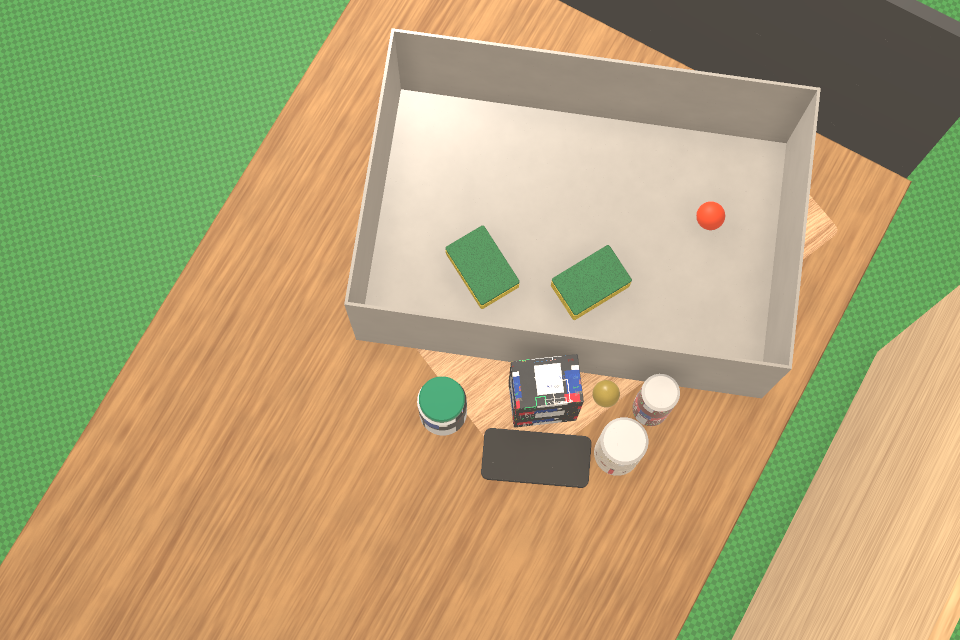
### depth of the ball at pixel (606,393)
Answer in m. Number only.
2.23

### Depth estimate for the box at pixel (545,390), please. Answer in m. Number only.
2.11

### Say the depth of the jar at pixel (442,405). Answer in m. Number only.
2.15

### Say how far the ball at pixel (606,393) is from the jar at pixel (442,405). Answer in m. Number only.
0.25

### How far off is the point at (932,601) from the box at pixel (545,390) (m)? Number only.
0.60

### Which is farther away in this picture, the point at (689,152) or the point at (118,157)?
point at (118,157)

### Of the point at (932,601) and the point at (505,311), which lies nearer to the camera?
point at (932,601)

